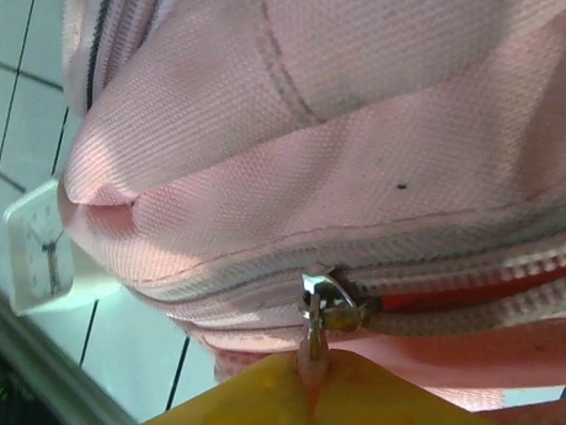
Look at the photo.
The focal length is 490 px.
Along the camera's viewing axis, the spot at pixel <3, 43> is 0.49m out.
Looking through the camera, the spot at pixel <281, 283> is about 0.10m away.
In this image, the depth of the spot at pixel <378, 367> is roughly 0.08m.
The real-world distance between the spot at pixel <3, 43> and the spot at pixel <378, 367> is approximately 0.53m.
